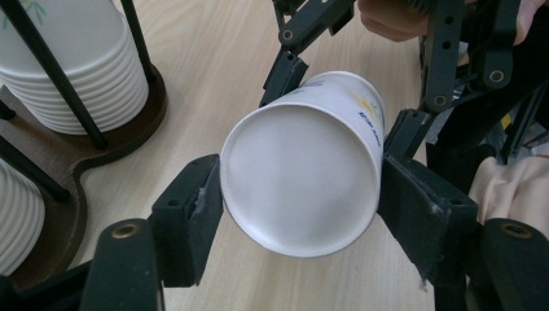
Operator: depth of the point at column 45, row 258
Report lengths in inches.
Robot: 5.6 inches.
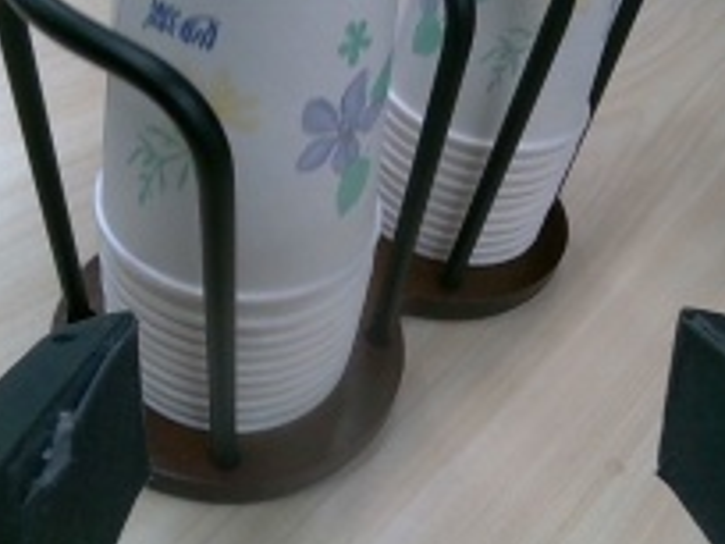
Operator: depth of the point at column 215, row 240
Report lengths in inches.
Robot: 5.5 inches.
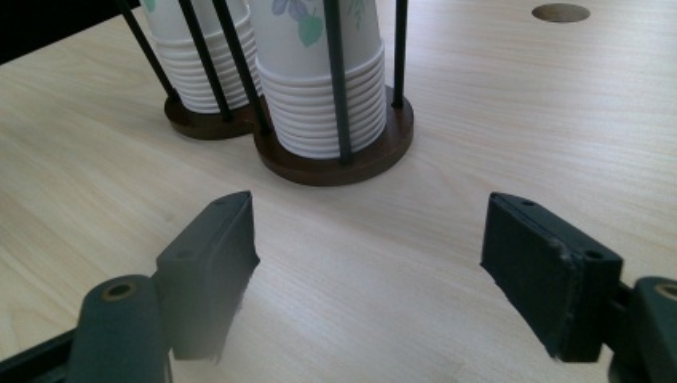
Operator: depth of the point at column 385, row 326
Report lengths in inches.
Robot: 5.7 inches.
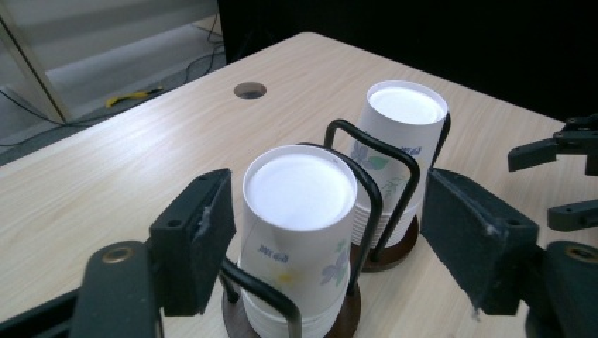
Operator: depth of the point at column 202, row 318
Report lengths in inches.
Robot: 9.1 inches.
